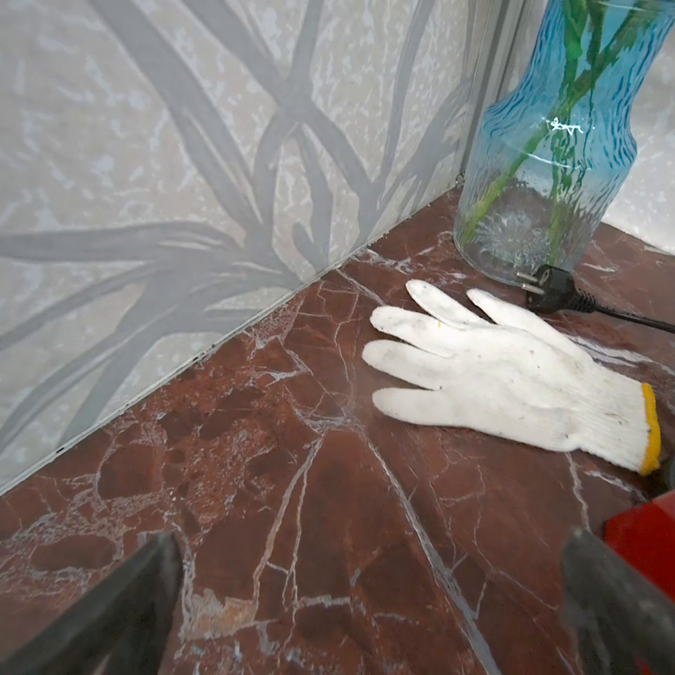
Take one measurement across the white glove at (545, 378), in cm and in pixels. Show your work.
Real span ~ 20.4 cm
Edge pixels: (375, 340), (654, 403)
Span in the image = sqrt((654 - 375)**2 + (403 - 340)**2) = 286 px
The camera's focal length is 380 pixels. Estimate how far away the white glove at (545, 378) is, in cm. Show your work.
Distance = focal length * real span / span in the image = 380 * 20.4 / 286 = 27.1 cm
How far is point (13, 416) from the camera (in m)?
0.24
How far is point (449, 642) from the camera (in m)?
0.19
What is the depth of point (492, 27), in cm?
41.6
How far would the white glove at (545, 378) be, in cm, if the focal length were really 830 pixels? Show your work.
Distance = focal length * real span / span in the image = 830 * 20.4 / 286 = 59.2 cm
